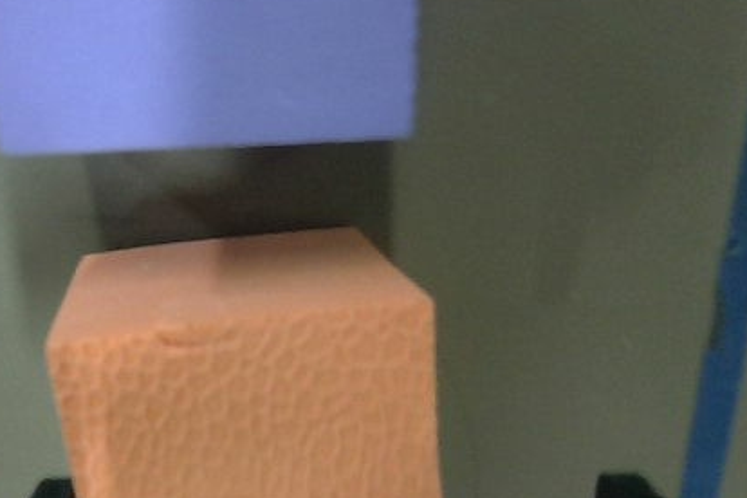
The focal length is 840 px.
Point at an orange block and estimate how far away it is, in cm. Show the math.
Pixel: (246, 381)
Endpoints: (73, 467), (433, 412)
Size in pixels = sqrt((433 - 73)^2 + (467 - 412)^2) = 364 px
True size: about 5.7 cm
Distance = focal length * true size / size in pixels = 840 * 5.7 / 364 = 13.2 cm
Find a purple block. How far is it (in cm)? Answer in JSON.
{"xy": [181, 0], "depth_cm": 11.6}
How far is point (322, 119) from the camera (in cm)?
12.1
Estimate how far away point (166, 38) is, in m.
0.117
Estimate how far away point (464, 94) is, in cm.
18.2
